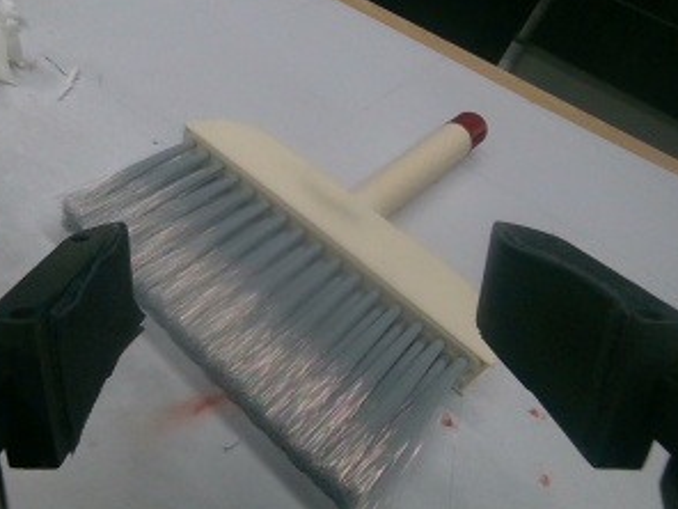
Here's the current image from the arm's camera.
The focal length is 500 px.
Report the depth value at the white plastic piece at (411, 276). It's about 19.5 cm away.
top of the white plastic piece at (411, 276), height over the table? Its top is 2.3 cm up.
